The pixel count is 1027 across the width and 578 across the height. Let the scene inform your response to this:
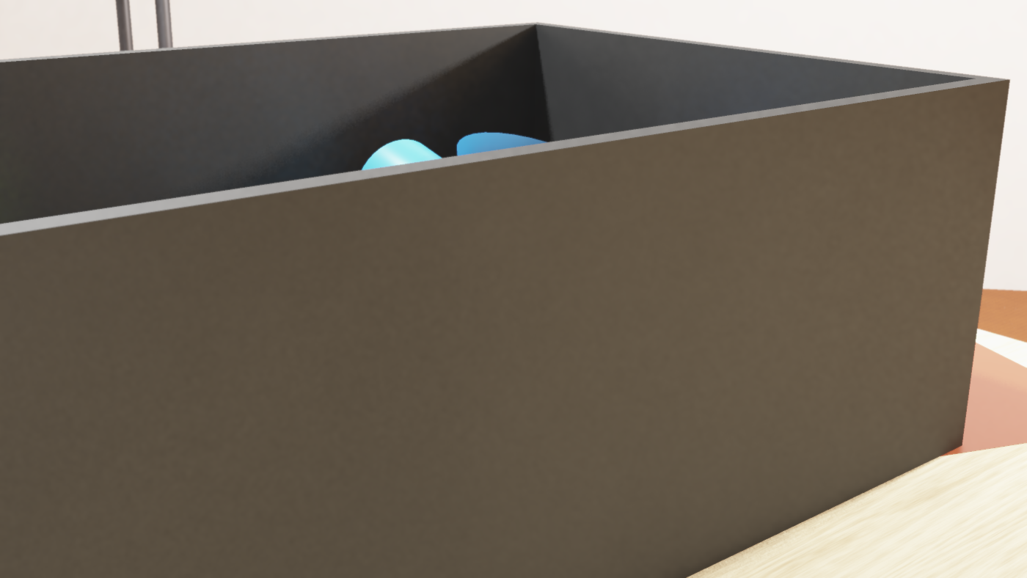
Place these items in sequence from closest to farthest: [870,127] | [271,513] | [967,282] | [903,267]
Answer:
[271,513] → [870,127] → [903,267] → [967,282]

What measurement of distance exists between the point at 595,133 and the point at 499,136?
0.198m

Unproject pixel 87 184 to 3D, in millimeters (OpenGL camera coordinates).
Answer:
(-262, 64, -750)

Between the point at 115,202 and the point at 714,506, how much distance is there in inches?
16.55

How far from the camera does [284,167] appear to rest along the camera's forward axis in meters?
0.835

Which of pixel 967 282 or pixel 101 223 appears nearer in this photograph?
pixel 101 223

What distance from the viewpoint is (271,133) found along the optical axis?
822mm

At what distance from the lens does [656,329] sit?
0.530 metres

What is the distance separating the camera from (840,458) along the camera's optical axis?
0.651m

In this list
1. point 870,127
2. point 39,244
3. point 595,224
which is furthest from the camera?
point 870,127

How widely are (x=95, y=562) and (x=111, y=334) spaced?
0.075 metres

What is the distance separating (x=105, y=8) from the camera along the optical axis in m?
4.164

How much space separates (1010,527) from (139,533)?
0.456 meters

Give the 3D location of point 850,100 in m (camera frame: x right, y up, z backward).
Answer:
(0.164, 0.092, -0.592)

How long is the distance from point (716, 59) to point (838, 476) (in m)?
0.301

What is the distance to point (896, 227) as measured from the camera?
631 mm

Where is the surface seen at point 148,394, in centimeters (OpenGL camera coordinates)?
(-11.5, -3.3, -38.3)

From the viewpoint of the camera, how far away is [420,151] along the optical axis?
767 mm

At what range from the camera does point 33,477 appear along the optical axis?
1.198ft

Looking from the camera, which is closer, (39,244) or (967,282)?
(39,244)

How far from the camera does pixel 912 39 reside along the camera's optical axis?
3.838 meters

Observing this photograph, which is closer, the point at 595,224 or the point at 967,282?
the point at 595,224

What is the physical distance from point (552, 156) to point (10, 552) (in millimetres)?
234
